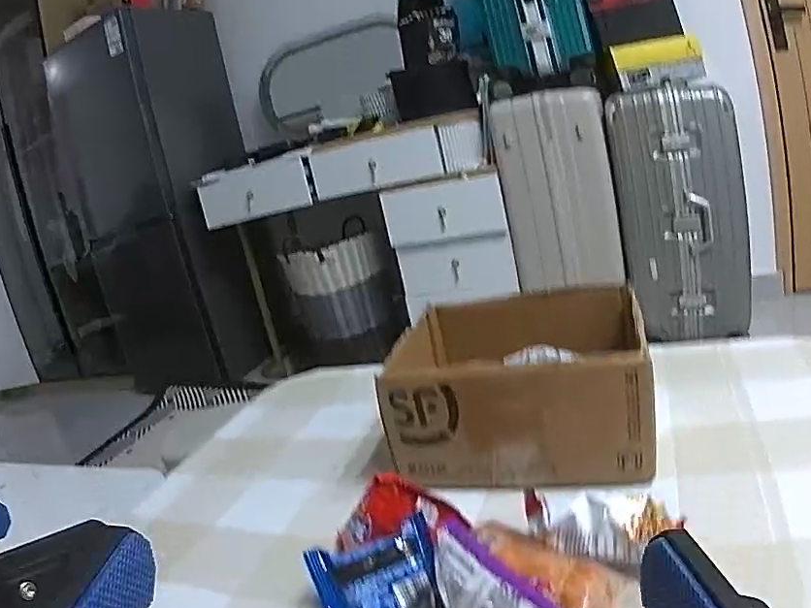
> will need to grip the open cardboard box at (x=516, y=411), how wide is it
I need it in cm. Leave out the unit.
19.5
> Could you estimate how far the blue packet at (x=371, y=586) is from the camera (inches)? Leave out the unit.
13.4
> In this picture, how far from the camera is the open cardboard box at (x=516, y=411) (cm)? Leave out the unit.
40.5
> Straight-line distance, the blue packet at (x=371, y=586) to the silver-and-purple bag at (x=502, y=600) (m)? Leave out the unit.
0.102
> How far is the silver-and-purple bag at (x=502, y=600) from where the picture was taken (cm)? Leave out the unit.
26.6
